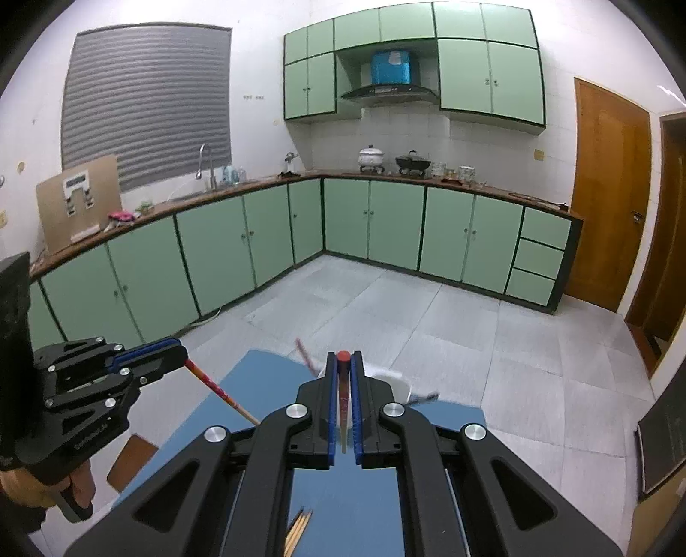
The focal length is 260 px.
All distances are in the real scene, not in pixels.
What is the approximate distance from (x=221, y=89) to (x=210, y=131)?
0.409m

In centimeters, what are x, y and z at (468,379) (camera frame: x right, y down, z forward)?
(63.1, 44.0, 116.7)

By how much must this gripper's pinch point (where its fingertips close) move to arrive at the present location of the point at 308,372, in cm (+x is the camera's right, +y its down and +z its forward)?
(-8.1, 15.1, 46.2)

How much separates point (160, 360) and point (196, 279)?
5.070 ft

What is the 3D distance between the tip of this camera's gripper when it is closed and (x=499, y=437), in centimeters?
114.4

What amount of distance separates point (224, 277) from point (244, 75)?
1.855 metres

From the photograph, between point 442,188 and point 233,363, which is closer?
point 233,363

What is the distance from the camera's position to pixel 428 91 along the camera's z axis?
1.451m

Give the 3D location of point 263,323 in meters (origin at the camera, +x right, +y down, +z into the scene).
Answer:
(-0.498, 0.198, 1.599)

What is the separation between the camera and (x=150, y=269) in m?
1.167

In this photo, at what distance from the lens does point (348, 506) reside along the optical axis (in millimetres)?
319

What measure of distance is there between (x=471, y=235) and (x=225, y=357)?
1.810 meters

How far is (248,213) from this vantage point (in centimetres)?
164.8

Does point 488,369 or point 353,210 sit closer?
point 488,369

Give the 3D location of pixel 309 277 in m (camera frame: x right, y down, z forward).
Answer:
(-0.273, -0.114, 2.140)

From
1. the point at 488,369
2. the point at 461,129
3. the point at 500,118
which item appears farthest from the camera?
the point at 461,129

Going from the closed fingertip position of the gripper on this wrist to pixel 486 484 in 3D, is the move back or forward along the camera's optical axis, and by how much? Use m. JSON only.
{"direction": "back", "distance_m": 0.087}

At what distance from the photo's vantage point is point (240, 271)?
1734 millimetres

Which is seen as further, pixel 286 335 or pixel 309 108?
pixel 309 108

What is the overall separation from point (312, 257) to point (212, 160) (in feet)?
4.243

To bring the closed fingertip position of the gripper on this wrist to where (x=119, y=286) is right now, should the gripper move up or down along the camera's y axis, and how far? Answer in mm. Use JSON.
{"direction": "up", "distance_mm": 63}

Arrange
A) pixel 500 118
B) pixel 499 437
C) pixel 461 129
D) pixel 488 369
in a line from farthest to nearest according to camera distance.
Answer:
pixel 461 129, pixel 500 118, pixel 488 369, pixel 499 437

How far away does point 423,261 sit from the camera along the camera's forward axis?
6.714 feet

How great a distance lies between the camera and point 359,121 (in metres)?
2.273

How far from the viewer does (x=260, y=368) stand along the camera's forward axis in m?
0.599

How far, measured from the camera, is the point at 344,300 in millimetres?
1824

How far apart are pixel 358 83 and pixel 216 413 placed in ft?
9.300
